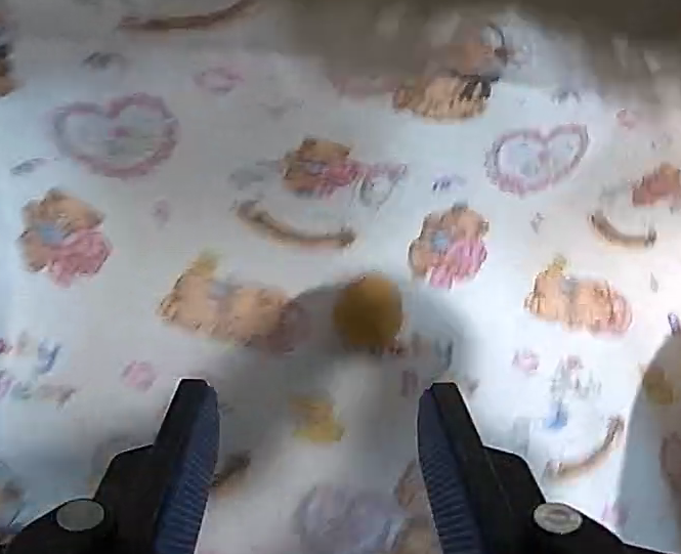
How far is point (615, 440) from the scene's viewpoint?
20.3 cm

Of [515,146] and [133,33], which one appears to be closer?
[133,33]

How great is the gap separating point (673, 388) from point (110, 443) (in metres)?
0.204

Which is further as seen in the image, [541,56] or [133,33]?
[541,56]

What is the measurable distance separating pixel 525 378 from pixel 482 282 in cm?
3.9

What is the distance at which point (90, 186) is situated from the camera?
179mm

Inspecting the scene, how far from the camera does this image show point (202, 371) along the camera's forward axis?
0.194m

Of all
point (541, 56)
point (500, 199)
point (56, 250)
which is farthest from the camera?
point (500, 199)

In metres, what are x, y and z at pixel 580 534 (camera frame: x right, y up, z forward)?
(0.032, -0.035, 0.075)

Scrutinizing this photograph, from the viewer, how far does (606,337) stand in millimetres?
229

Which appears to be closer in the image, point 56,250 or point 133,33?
point 133,33

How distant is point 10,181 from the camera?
0.171 meters

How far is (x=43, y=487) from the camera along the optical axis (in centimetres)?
16.2

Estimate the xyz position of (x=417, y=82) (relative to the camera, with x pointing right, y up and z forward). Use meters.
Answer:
(0.021, 0.052, 0.164)

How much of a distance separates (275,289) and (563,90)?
0.368 ft

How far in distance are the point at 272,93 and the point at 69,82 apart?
0.179 feet

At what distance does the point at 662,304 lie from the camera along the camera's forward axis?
0.242 m

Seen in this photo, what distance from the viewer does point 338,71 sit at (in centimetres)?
15.7

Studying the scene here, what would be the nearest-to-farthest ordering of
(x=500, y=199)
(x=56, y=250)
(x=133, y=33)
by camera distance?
(x=133, y=33) → (x=56, y=250) → (x=500, y=199)

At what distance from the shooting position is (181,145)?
0.565ft

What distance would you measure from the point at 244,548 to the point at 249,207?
10.3cm

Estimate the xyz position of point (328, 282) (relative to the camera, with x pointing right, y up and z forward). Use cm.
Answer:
(-0.4, -0.2, 21.3)
